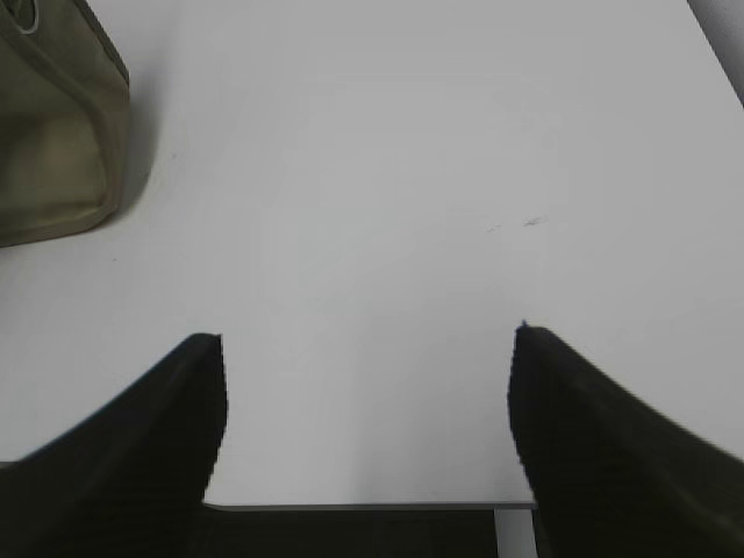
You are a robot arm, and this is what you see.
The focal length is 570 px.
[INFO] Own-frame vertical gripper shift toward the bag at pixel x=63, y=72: Up
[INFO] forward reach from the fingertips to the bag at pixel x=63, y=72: 10.6 in
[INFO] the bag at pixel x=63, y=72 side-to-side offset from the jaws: Left: 7.1 in
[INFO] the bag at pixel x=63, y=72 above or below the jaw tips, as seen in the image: Above
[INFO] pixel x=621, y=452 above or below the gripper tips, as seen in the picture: Below
